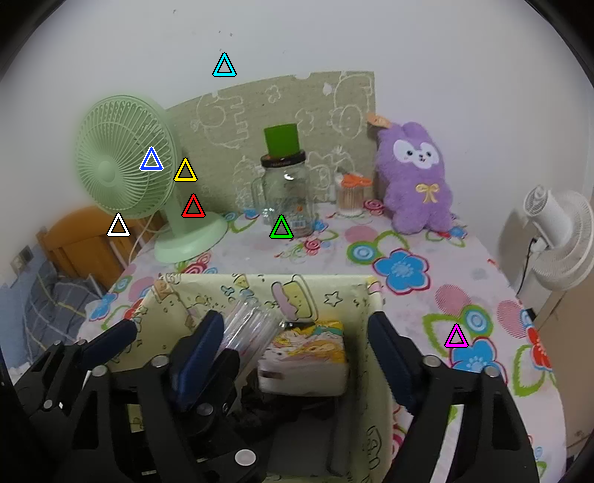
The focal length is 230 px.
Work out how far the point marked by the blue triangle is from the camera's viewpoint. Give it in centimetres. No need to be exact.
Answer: 25 centimetres.
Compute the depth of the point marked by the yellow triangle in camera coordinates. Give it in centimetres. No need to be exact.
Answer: 47 centimetres.
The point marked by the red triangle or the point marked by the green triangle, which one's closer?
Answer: The point marked by the green triangle.
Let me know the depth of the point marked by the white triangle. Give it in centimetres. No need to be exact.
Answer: 53 centimetres.
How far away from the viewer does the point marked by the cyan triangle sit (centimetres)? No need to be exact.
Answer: 32 centimetres.
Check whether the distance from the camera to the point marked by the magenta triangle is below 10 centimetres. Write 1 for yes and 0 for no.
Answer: 0
